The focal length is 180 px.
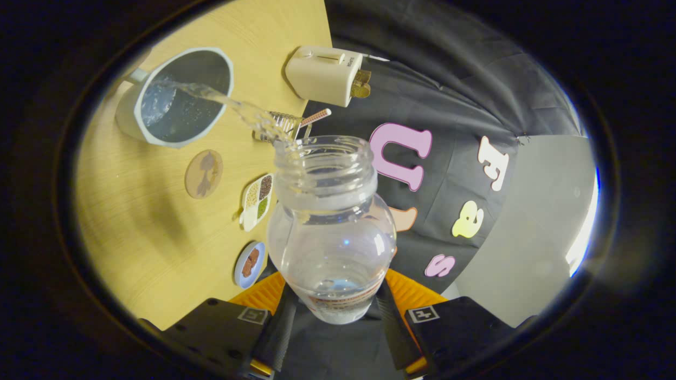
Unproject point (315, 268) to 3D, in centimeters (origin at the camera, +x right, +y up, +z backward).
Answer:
(-1.0, -4.1, -7.2)

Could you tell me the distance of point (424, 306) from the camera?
69mm

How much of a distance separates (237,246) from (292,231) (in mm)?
444

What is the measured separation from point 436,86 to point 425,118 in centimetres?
26.8

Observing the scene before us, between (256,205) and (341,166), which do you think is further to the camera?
(256,205)

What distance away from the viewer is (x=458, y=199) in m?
0.834

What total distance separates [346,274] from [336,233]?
0.94 inches

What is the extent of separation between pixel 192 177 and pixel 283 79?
321 millimetres

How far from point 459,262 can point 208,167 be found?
1.404 m

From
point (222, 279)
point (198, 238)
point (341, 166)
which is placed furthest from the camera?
point (222, 279)

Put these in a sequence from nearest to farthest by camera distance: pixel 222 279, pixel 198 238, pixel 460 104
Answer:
pixel 198 238 → pixel 222 279 → pixel 460 104

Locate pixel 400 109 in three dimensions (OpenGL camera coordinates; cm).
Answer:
(30.2, 46.2, -75.3)

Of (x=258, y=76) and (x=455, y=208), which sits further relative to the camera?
(x=455, y=208)

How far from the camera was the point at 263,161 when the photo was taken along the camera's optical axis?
17.00 inches

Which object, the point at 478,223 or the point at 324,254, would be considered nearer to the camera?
the point at 324,254

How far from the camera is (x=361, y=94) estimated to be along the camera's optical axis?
0.429m

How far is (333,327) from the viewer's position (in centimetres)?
74.6

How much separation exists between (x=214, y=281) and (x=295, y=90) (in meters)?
0.608

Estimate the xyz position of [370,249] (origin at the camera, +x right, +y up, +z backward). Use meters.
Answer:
(0.014, -0.030, -0.074)

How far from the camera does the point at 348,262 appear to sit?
0.072 meters

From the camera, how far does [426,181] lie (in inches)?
31.90

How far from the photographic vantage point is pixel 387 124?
765mm

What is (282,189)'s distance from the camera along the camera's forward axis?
71mm
